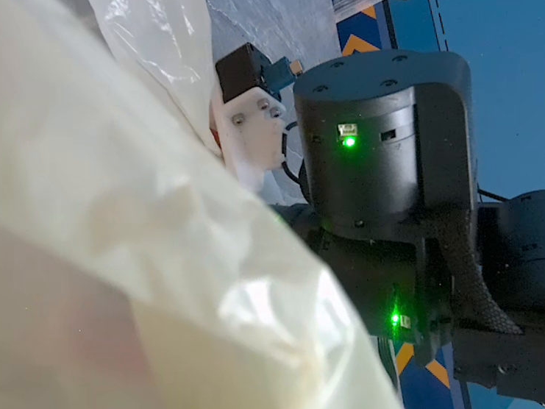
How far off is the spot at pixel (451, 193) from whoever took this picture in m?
Approximately 0.190 metres.
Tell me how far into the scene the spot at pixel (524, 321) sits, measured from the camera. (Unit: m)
That's 0.193 metres.
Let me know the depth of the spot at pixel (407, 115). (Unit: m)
0.181 metres or so.
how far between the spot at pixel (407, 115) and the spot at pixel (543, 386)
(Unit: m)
Around 0.114 metres, point to point.
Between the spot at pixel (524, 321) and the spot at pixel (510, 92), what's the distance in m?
Roughly 0.630 metres.
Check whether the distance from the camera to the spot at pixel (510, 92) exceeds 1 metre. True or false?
False.
